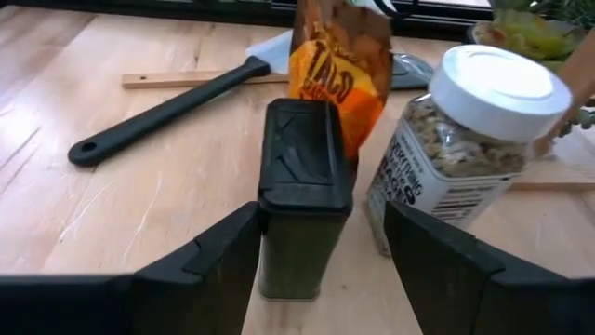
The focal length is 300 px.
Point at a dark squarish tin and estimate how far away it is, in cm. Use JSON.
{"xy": [306, 158], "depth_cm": 10.8}
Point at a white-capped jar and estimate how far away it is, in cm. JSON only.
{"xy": [465, 140], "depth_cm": 11.1}
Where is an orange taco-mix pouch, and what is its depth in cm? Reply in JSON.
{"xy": [339, 69], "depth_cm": 14.4}
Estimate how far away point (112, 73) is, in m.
0.265
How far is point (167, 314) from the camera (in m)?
0.044
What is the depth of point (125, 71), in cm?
27.0
